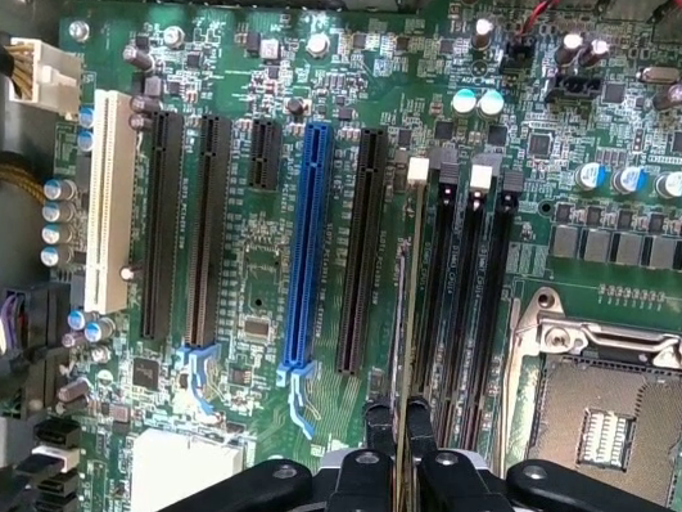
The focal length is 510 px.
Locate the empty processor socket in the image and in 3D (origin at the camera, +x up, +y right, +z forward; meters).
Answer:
(613, 418), at (-0.058, 0.097, 0.175)

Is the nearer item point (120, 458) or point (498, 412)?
point (498, 412)

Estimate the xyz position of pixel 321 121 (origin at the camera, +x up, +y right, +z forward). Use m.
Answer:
(0.049, -0.007, 0.186)

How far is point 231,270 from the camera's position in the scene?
20.2 cm

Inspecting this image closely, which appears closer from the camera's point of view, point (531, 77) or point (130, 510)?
point (531, 77)

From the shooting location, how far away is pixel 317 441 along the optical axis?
0.658 feet

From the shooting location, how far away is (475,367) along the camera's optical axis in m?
0.183

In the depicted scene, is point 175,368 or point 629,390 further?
point 175,368

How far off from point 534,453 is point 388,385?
0.193 ft

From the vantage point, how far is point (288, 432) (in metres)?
0.203

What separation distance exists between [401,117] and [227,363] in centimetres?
11.8

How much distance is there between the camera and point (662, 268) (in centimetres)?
16.3

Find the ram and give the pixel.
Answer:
[401,340]

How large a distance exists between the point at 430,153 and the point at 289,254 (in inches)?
2.53

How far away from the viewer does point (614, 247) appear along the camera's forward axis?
16.9cm

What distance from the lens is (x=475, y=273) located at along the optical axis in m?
0.180

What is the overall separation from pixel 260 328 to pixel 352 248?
52mm

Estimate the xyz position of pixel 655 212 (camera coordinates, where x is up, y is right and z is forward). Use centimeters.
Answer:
(1.5, 10.7, 16.8)

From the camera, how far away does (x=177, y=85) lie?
200 millimetres
